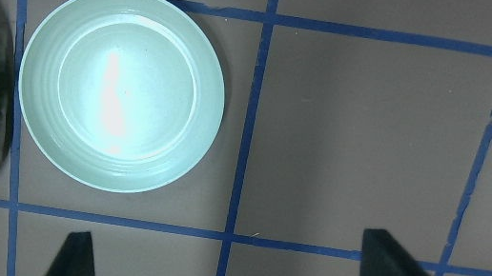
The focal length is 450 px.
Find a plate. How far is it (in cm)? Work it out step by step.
Pixel: (122, 89)
Edge pixels: (18, 90), (223, 90)
Size in the image = 223 - 18 = 205 px
Physical size ≈ 19.6 cm
Depth = focal length · physical size / size in the image = 450 · 19.6 / 205 = 43.0 cm
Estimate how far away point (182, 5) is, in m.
0.425
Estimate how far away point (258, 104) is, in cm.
44.9
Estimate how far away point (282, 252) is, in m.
0.495
